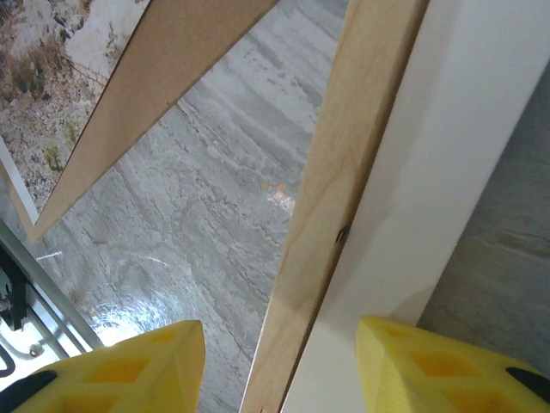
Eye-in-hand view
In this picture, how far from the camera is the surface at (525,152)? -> Close to 0.075m.
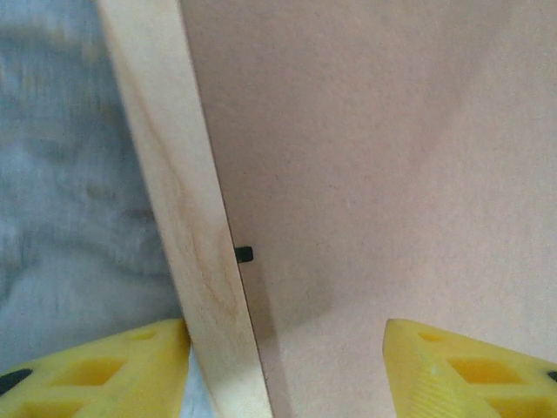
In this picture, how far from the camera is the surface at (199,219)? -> Close to 0.078m.
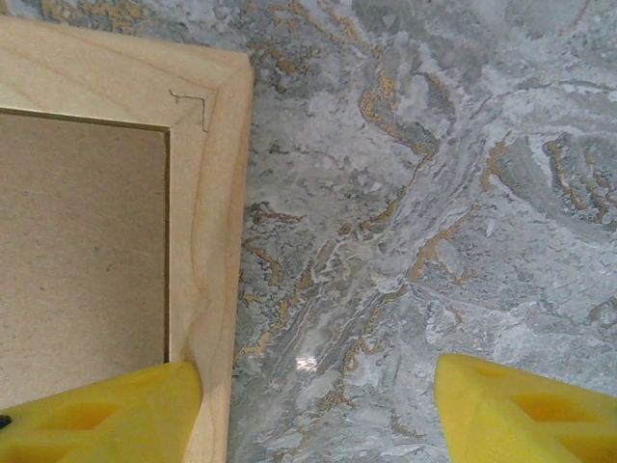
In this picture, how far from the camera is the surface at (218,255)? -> Close to 0.084m.
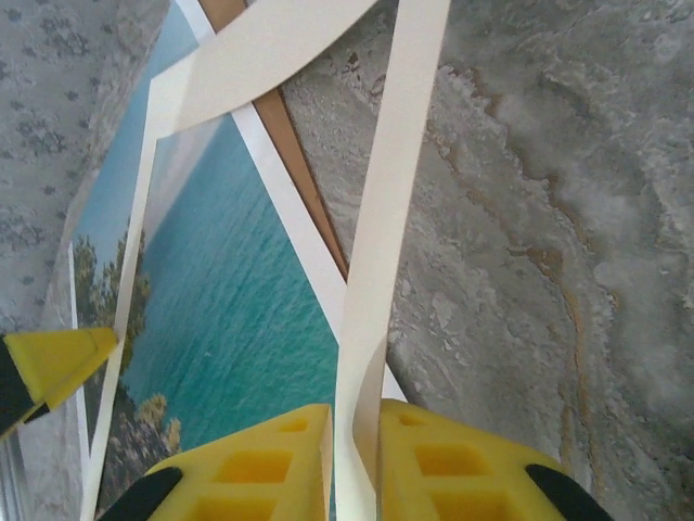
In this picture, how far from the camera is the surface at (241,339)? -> Close to 0.199m.
